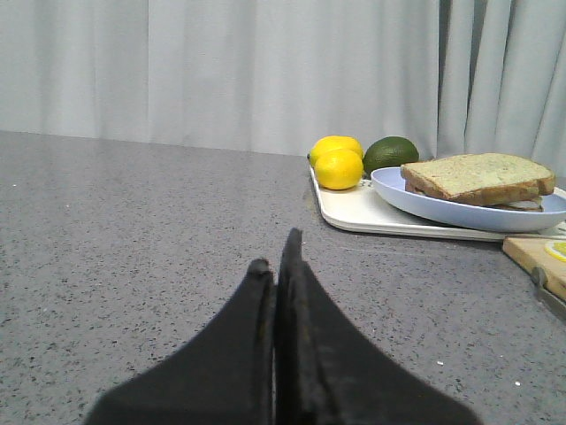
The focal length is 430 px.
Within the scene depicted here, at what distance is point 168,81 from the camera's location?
0.748 metres

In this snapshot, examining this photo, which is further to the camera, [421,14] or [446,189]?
[421,14]

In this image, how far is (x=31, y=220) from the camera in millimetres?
422

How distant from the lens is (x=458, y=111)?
766 mm

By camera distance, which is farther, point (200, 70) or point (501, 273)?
point (200, 70)

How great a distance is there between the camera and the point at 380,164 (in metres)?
0.636

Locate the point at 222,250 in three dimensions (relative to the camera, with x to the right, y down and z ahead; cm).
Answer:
(-5.5, 5.1, 38.9)

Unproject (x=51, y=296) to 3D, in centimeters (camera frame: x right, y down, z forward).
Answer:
(-15.9, 7.1, 30.0)

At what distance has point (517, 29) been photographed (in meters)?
0.737

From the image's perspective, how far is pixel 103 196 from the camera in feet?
1.646

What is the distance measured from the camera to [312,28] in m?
0.722

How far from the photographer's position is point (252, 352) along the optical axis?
7.2 centimetres

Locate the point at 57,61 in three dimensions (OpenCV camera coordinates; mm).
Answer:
(-383, -221, 738)

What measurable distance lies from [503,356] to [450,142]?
0.564 m

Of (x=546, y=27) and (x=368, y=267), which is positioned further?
(x=546, y=27)

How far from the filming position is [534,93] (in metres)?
0.764

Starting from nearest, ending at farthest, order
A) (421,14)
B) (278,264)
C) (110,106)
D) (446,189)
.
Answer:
(278,264) < (446,189) < (421,14) < (110,106)

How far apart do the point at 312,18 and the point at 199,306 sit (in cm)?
56.3

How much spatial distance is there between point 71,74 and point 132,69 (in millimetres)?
105

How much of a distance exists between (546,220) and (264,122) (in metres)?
0.477

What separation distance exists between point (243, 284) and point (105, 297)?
23.6 centimetres

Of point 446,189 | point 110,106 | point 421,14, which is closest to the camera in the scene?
point 446,189
